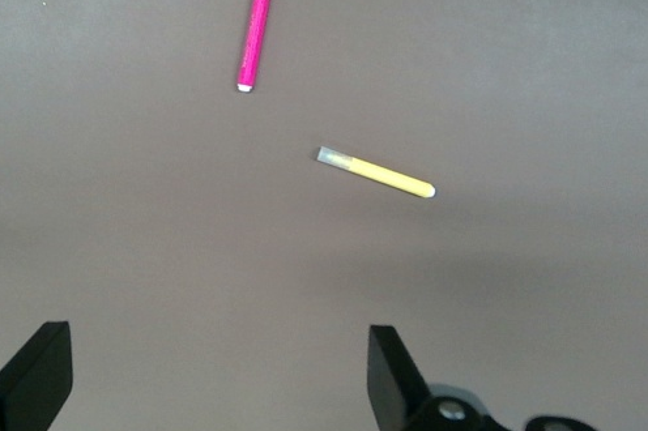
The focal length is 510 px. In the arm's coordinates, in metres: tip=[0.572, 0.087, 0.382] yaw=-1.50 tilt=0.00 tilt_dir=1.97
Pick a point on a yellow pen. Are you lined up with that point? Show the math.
Yellow pen: pixel (329, 157)
Spot straight below the gripper: (246, 167)
Offset right in the picture ≈ 0.090 m
Offset up in the picture ≈ 0.010 m
Picture right, in the arm's axes = (cos(yaw), sin(yaw)) = (cos(-1.50), sin(-1.50)) = (0.071, -0.997)
Picture up, in the arm's axes = (-sin(yaw), cos(yaw)) = (0.997, 0.071)
Move = offset right × picture right + offset up × picture up = 0.090 × (0.071, -0.997) + 0.010 × (0.997, 0.071) = (0.016, -0.089) m
Goal = tip + move = (0.572, 0.087) + (0.016, -0.089) = (0.588, -0.002) m
Length of the move = √(0.016² + (-0.089)²) = 0.090 m
Lined up (within 0.02 m)? 0.090 ≥ 0.02, so no
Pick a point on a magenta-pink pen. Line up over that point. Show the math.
Magenta-pink pen: pixel (260, 7)
Spot straight below the gripper: (246, 167)
Offset right in the picture ≈ 0.018 m
Offset up in the picture ≈ 0.167 m
Picture right, in the arm's axes = (cos(yaw), sin(yaw)) = (cos(-1.50), sin(-1.50)) = (0.071, -0.997)
Picture up, in the arm's axes = (-sin(yaw), cos(yaw)) = (0.997, 0.071)
Move = offset right × picture right + offset up × picture up = 0.018 × (0.071, -0.997) + 0.167 × (0.997, 0.071) = (0.168, -0.006) m
Goal = tip + move = (0.572, 0.087) + (0.168, -0.006) = (0.740, 0.081) m
Length of the move = √(0.168² + (-0.006)²) = 0.168 m
Lined up to begin with (within 0.02 m)? 0.168 ≥ 0.02, so no
